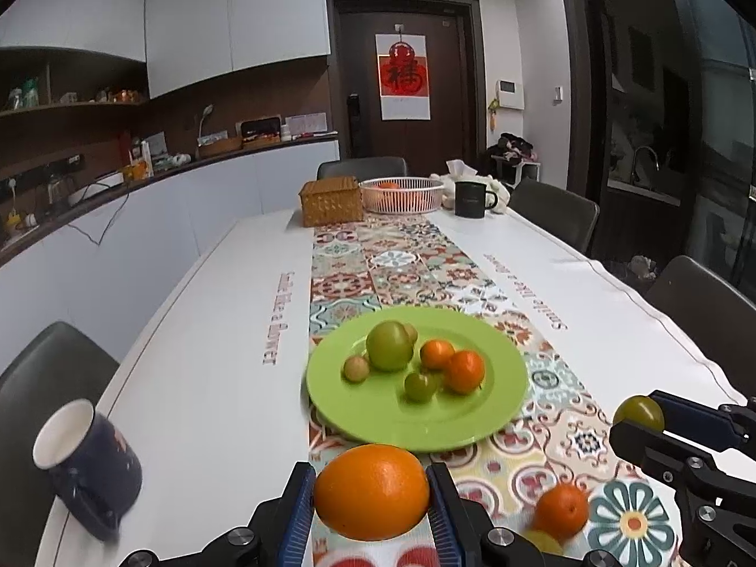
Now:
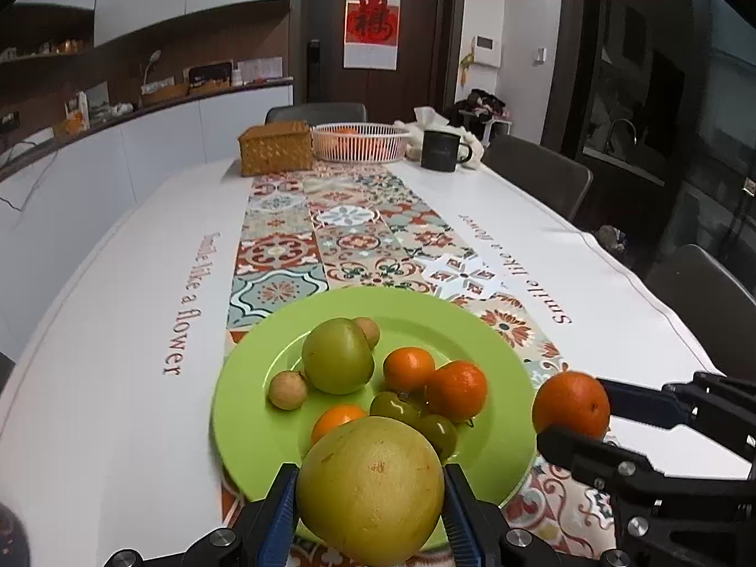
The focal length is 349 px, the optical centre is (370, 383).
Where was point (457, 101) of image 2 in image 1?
[489, 146]
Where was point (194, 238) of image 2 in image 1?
[273, 275]
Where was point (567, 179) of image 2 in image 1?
[578, 214]
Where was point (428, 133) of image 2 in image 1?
[459, 184]
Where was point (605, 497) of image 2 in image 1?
[584, 439]
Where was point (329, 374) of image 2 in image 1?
[384, 356]
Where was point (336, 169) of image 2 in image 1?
[383, 220]
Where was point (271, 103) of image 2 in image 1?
[321, 158]
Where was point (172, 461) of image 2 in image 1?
[273, 413]
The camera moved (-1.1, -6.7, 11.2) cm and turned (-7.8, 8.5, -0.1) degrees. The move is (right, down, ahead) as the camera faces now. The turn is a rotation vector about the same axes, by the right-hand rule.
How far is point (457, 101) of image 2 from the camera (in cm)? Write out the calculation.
Same point in image 1: (489, 146)
Lens distortion: too large to triangulate
Depth by eye ≈ 156.7 cm
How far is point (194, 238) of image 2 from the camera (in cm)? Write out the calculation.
Same point in image 1: (273, 275)
Lens distortion: too large to triangulate
Depth by eye ≈ 42.0 cm
